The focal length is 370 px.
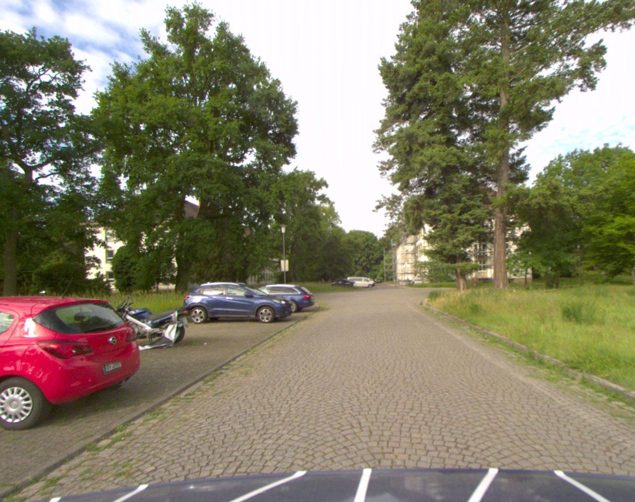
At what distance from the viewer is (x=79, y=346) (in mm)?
4996

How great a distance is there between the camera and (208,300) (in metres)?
14.9

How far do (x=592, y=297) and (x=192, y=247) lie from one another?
3221 cm

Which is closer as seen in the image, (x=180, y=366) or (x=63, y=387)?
(x=63, y=387)

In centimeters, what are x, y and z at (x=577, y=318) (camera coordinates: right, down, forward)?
(682, 175, 878)

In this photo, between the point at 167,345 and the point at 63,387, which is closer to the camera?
the point at 63,387

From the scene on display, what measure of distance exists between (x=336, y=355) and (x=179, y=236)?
92.5 feet

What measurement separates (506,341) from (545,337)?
35.2 inches

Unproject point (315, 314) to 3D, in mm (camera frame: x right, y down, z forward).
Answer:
(77, 3320, 19271)

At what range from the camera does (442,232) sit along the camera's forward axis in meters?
25.1

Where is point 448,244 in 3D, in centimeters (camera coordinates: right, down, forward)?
(942, -42, 2543)

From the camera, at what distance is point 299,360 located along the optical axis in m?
7.75

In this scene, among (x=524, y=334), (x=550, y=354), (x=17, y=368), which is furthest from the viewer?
(x=524, y=334)

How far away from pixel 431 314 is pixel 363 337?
302 inches

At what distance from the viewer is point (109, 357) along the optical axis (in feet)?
17.4

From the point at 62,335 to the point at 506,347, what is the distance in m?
8.23

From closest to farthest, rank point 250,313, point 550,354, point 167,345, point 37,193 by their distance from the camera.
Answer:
point 550,354 < point 167,345 < point 250,313 < point 37,193

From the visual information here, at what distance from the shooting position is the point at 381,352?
817 cm

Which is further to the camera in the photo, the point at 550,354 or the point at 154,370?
the point at 154,370

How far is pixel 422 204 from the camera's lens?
86.3ft

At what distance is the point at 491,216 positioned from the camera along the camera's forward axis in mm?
27335

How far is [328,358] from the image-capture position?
7744mm

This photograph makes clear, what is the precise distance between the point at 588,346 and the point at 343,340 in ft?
18.9
